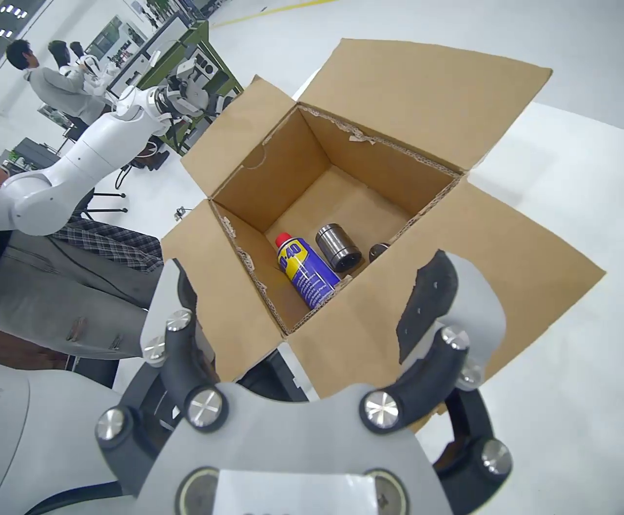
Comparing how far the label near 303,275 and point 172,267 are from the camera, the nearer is point 172,267.
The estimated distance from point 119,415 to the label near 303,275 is 30.4 centimeters.
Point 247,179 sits 41.5 centimeters from the camera.
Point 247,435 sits 5.4 centimeters from the camera.
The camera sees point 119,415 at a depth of 6.5 centimeters.
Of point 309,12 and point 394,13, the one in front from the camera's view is point 394,13.
